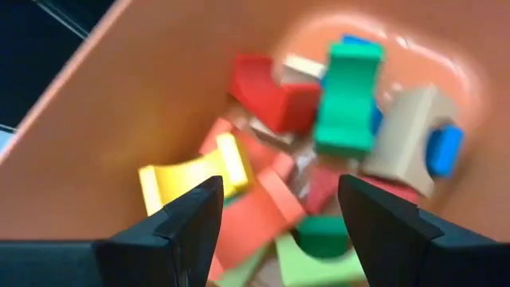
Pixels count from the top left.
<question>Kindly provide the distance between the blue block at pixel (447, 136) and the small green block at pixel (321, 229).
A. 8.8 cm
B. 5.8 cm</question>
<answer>A</answer>
